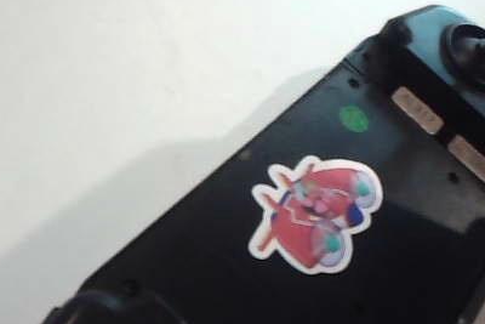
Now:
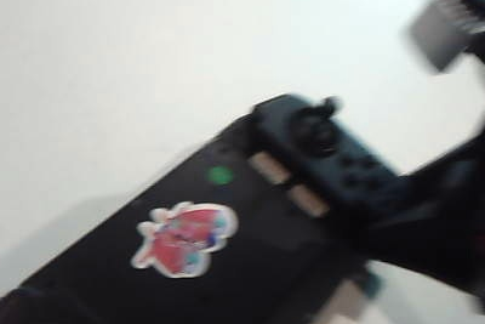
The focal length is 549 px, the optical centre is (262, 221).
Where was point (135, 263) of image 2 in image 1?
[253, 251]
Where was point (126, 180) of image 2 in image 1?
[213, 123]
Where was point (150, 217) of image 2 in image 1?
[268, 179]
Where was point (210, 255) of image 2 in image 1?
[352, 238]
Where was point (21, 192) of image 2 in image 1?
[67, 136]
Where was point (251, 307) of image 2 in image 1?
[420, 320]
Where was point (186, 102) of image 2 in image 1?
[285, 18]
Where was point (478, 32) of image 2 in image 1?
out of view
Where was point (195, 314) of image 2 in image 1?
out of view
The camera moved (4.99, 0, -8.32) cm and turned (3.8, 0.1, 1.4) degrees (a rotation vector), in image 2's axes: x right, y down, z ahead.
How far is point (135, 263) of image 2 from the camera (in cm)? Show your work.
Match in image 1: (253, 251)
Lens distortion: small
With the camera's turn undone = (253, 251) rotated by (-3.8, -0.1, -1.4) degrees = (253, 288)
Disparity in x = 253 - 135 = 118 px
Pixels from centre = 253 - 262 = -9 px
Depth = (focal length × move right - pixels from centre × move ahead) / disparity = (549 × 4.99 - (-9) × (-8.32)) / 118 = (2739.51 - 74.88) / 118 = 2664.63 / 118 = 22.6 cm
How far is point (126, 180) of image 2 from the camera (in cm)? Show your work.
Match in image 1: (213, 123)
Lens distortion: small
With the camera's turn undone = (213, 123) rotated by (-3.8, -0.1, -1.4) degrees = (211, 161)
Disparity in x = 211 - 126 = 85 px
Pixels from centre = 211 - 262 = -51 px
Depth = (focal length × move right - pixels from centre × move ahead) / disparity = (549 × 4.99 - (-51) × (-8.32)) / 85 = (2739.51 - 424.32) / 85 = 2315.19 / 85 = 27.2 cm
